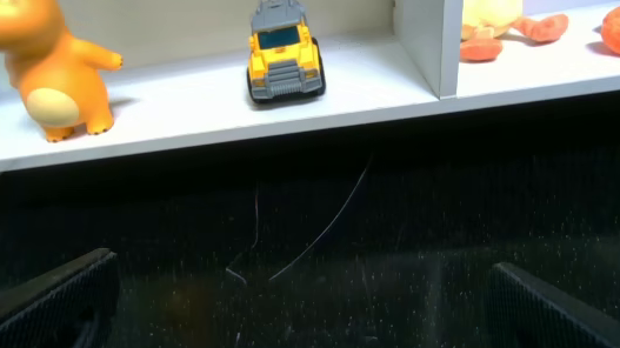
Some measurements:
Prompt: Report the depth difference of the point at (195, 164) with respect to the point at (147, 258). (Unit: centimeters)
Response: ~11.3 centimetres

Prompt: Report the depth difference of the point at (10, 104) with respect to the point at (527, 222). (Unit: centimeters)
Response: ~12.6 centimetres

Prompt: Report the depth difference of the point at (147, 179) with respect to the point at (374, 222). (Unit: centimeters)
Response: ~10.1 centimetres

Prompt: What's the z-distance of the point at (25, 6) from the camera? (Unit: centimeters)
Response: ~25.6 centimetres

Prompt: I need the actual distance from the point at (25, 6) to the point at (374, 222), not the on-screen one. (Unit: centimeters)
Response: ~31.3 centimetres

